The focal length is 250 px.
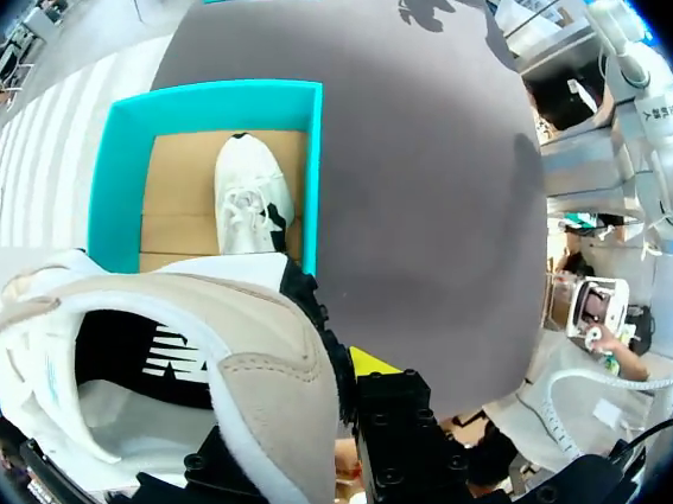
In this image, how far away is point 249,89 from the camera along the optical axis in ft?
0.798

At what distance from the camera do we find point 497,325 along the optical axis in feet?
1.588

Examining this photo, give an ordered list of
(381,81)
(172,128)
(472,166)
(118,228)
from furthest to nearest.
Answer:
(472,166) → (381,81) → (172,128) → (118,228)

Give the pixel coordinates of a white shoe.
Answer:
(189, 355)

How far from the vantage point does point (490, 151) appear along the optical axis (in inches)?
18.16

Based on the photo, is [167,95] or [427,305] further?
[427,305]

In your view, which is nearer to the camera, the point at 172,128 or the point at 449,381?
the point at 172,128

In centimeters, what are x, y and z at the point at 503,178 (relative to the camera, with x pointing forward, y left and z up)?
(47.0, -38.9, 17.0)

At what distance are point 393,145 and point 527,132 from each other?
0.465 m

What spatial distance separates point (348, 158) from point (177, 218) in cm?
30.0

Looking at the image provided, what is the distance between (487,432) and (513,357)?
99.7 centimetres

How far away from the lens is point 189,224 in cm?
34.9

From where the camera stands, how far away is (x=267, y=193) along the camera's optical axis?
1.008ft

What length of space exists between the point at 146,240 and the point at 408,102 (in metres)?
0.545

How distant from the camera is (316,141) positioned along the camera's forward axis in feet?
0.816

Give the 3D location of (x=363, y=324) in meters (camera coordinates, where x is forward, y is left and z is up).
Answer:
(0.419, -0.047, -0.124)

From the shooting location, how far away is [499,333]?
0.487m

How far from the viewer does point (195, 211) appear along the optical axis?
0.350m
